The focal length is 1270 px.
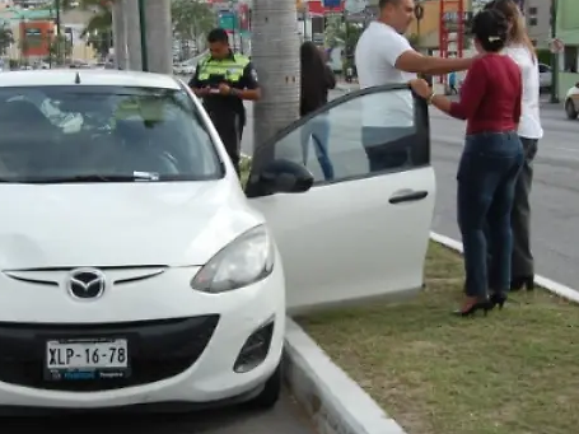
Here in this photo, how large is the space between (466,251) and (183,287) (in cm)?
240

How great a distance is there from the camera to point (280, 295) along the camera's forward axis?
5.65 metres

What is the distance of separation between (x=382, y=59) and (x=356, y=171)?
3.52 ft

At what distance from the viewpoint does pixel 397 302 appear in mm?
7650

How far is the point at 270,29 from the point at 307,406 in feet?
16.7

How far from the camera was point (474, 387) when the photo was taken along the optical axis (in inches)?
226

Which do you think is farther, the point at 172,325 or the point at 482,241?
the point at 482,241

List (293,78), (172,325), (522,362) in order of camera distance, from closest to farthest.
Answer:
1. (172,325)
2. (522,362)
3. (293,78)

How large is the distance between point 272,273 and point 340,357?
950 millimetres

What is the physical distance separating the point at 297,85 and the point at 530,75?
10.5 ft

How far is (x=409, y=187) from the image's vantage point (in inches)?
276

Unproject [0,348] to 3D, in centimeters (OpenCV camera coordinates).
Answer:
(-115, 52, 500)

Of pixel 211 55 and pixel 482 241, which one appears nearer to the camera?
pixel 482 241

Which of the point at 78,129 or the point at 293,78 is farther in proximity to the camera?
the point at 293,78

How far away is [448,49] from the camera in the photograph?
70.5 metres

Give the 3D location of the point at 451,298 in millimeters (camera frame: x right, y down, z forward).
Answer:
(990, 502, 7853)

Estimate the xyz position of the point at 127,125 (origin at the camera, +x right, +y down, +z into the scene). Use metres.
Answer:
(-0.86, -0.48, 6.69)

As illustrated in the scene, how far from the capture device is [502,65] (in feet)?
23.2

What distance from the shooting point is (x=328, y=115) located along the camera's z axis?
7.11 meters

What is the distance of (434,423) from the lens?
17.1ft

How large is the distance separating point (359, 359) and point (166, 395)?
4.65 ft

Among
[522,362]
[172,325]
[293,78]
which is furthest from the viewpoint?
[293,78]

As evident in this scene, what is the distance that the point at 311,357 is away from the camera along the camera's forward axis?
6341 millimetres
